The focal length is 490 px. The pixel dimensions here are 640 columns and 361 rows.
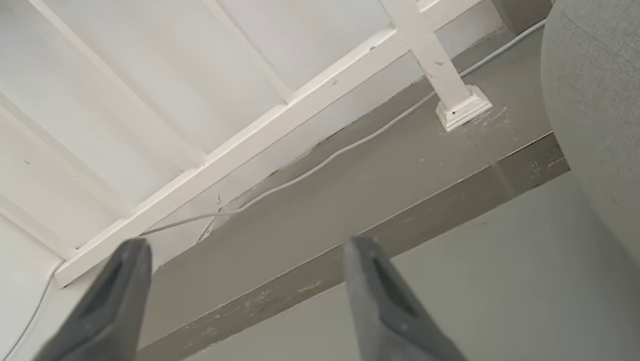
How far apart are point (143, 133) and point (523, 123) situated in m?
0.752

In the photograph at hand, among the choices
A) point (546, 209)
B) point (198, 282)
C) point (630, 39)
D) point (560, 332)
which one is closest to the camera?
point (630, 39)

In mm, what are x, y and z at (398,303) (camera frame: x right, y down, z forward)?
(14, 23, 91)

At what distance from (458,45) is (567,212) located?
0.437 metres

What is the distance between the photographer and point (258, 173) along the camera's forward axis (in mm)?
1111

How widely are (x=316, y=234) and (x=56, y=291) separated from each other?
0.597 meters

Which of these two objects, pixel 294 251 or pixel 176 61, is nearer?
pixel 294 251

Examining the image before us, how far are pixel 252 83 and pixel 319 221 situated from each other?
1.167 feet

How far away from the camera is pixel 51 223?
0.944 meters

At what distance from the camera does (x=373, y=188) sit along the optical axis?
82.0 cm

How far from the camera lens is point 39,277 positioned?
36.97 inches

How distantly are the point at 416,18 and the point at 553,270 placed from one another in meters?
0.374

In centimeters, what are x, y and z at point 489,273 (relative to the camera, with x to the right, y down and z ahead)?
(21.6, 12.1, 66.7)

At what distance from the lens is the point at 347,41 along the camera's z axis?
0.993m

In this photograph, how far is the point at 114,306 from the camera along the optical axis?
8.0cm

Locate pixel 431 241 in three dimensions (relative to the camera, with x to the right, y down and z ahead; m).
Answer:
(0.164, 0.093, 0.762)

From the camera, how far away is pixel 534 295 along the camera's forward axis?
0.608 m

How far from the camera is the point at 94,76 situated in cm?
97.1

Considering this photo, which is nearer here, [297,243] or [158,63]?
[297,243]

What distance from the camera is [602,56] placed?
0.353m

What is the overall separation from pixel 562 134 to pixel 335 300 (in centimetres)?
43.4

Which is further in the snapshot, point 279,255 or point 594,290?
point 279,255

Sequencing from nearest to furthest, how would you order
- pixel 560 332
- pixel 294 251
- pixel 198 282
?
pixel 560 332
pixel 294 251
pixel 198 282
